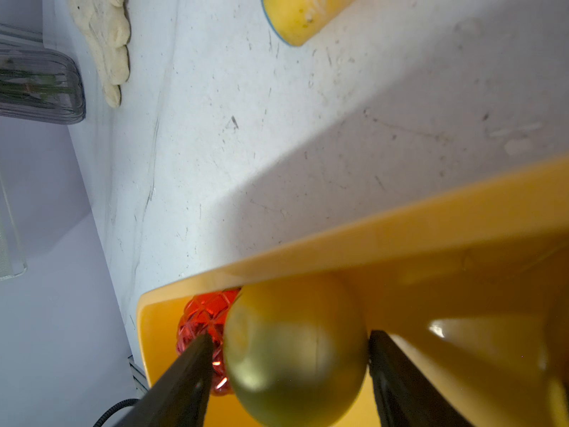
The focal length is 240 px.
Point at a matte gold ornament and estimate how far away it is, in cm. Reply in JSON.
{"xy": [295, 351], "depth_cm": 7.7}
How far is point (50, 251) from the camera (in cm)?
51.1
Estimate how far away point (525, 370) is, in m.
0.08
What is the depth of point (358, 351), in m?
0.08
